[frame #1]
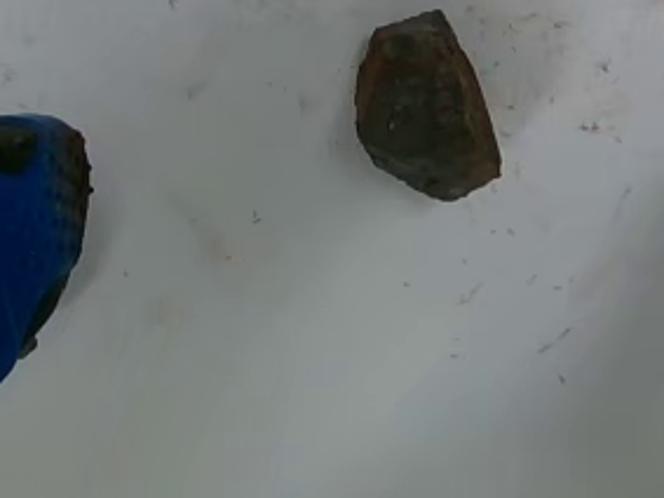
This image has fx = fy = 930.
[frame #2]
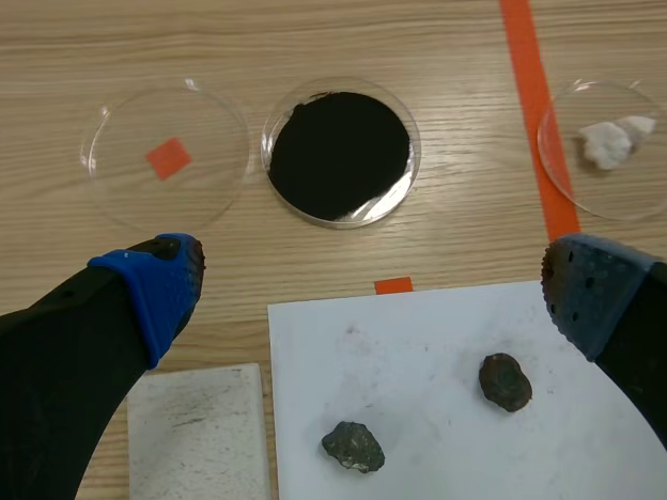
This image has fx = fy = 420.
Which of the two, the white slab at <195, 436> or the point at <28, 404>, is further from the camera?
The white slab at <195, 436>.
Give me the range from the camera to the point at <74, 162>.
9.4 inches.
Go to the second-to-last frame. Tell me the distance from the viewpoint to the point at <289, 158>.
5.8 inches.
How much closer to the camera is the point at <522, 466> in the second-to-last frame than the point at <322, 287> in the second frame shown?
1.8 inches.
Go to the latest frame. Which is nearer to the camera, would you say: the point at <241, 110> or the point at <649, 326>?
The point at <649, 326>.
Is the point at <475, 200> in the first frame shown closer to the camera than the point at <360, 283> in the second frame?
Yep.
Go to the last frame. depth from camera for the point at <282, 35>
10.4 inches.
